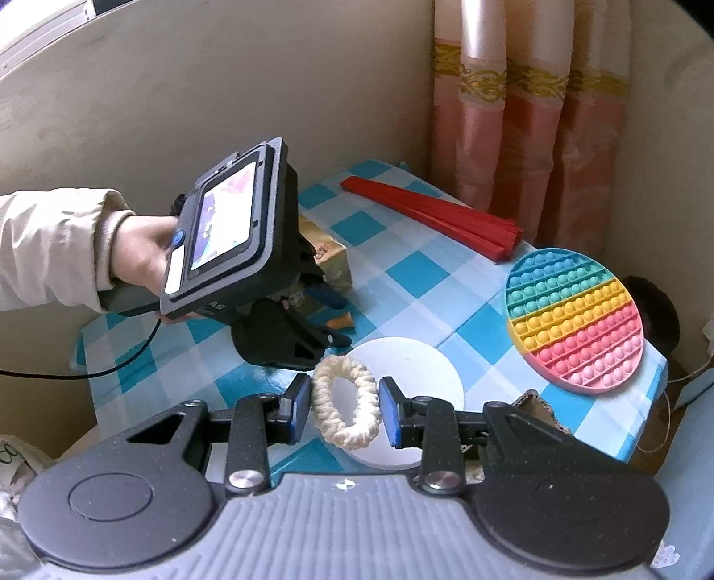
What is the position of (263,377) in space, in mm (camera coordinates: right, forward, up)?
(-81, 307, -68)

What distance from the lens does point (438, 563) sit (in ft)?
0.127

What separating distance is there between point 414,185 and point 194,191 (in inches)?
14.20

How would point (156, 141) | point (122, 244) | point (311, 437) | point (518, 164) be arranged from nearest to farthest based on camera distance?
point (122, 244), point (311, 437), point (156, 141), point (518, 164)

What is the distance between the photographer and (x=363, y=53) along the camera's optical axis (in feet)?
1.278

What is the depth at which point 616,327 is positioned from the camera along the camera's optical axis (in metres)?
0.282

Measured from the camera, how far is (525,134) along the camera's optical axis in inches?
16.79

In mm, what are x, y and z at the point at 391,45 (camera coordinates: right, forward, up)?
(68, 401, 409)

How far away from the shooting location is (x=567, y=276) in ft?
1.097

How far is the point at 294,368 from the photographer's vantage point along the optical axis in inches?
8.82

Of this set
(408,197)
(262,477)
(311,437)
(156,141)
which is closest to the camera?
(262,477)

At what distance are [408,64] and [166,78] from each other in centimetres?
38.3

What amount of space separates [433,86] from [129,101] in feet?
1.662

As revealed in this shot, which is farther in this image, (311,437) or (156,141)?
(156,141)

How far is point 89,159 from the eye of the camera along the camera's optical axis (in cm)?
26.3

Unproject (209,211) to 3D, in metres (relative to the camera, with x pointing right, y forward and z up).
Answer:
(-0.077, 0.169, 0.052)

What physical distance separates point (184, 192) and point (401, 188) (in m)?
0.297

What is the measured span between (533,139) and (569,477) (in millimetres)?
543

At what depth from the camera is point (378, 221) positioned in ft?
1.418

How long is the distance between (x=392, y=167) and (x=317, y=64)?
21.3 cm

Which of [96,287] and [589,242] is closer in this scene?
[96,287]

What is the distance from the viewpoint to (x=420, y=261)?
0.381m

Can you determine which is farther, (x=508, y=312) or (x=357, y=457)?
(x=508, y=312)
